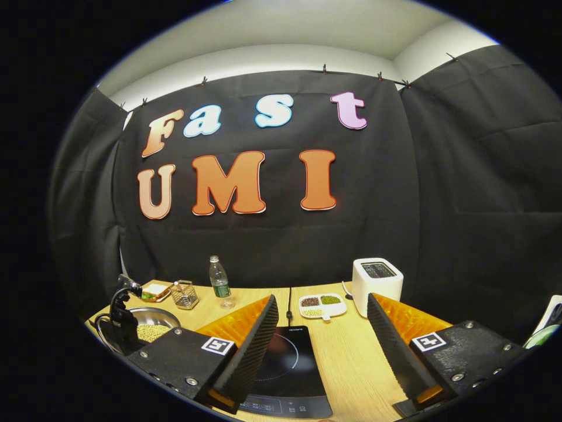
In this picture, how far from the camera is point x=174, y=184 (meters)? Roughly is fine. Answer: 0.83
is the camera less than 0.06m away from point x=217, y=324 Answer: no
which of point x=184, y=294 and point x=342, y=166 does the camera see from farther away Answer: point x=342, y=166
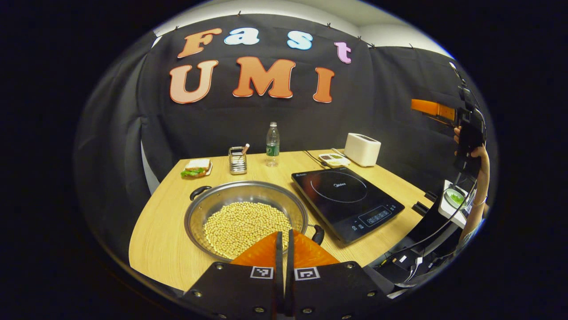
In this picture, how far from the camera is point x=250, y=174 (meters)? Roughly is fine. Answer: 0.61
is the camera less than 2m away from point x=344, y=131 Answer: yes
which of point x=333, y=246 and point x=332, y=175 does the camera see from farther away Answer: point x=332, y=175
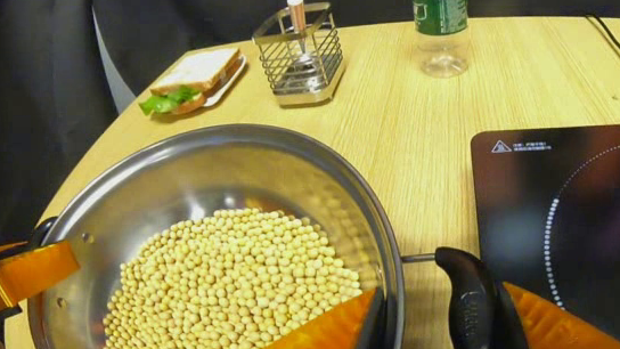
In this picture, how far from the camera is point x=153, y=281 (meters)? Roughly is fine. Answer: 0.24
is the camera less than 0.2m away from point x=334, y=86 Answer: no
which of point x=584, y=313 and point x=194, y=249 does the camera see from farther away Answer: point x=194, y=249
